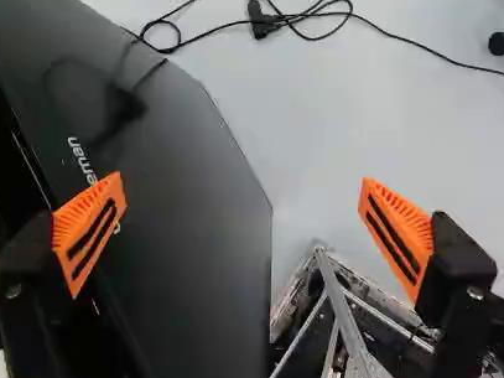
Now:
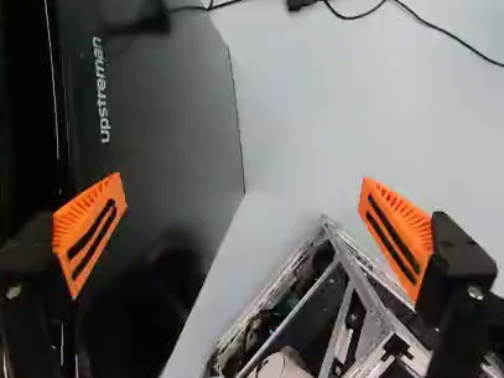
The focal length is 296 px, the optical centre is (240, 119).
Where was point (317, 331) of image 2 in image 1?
[314, 369]
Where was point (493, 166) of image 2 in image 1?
[476, 168]
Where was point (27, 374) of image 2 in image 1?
on the gripper
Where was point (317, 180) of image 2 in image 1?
[305, 203]
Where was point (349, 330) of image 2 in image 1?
[337, 373]
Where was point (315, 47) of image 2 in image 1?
[285, 72]
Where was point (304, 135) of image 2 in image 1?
[286, 160]
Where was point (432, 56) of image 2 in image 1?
[401, 66]
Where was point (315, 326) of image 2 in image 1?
[311, 364]
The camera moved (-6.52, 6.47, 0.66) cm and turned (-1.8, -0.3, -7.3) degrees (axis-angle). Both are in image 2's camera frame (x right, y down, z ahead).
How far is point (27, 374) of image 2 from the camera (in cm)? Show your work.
In image 1: it moves with the camera, so can't triangulate
Depth by eye ≈ 8.0 cm
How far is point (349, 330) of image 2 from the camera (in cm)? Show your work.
In image 1: (337, 373)
Lens distortion: small
Without the rotation = (337, 373) rotated by (1.8, 0.3, 7.3) degrees = (304, 368)
Shift in x = 304 − 349 = -45 px
Pixels from centre = 304 − 240 = 64 px
Depth = (focal length × move right − pixels from centre × move ahead) ÷ shift = (296 × (-6.52) − 64 × 0.66) ÷ (-45) = (-1929.92 − 42.24) ÷ (-45) = -1972.16 ÷ (-45) = 43.8 cm
